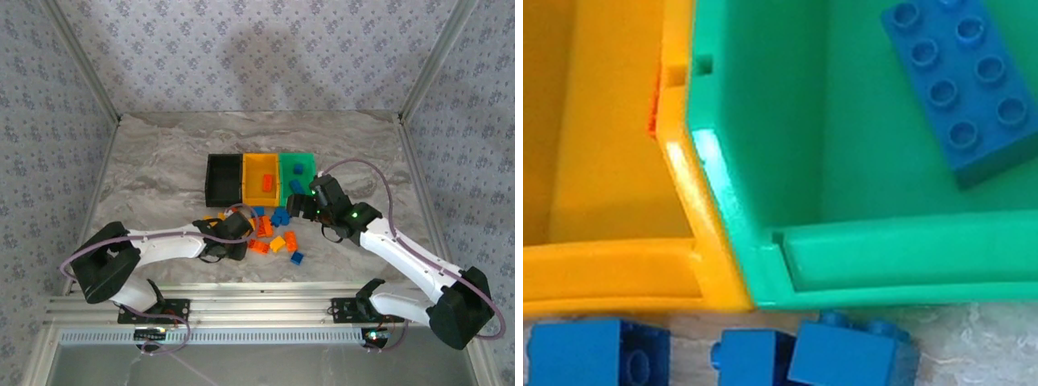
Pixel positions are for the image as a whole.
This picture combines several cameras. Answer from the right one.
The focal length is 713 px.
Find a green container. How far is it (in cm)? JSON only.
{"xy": [947, 265], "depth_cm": 20.0}
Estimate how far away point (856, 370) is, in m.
0.211
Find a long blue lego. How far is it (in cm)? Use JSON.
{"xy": [965, 77], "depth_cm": 22.5}
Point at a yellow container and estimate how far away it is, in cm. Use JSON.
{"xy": [531, 268], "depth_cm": 24.3}
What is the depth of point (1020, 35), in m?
0.242
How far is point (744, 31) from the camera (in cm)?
20.0
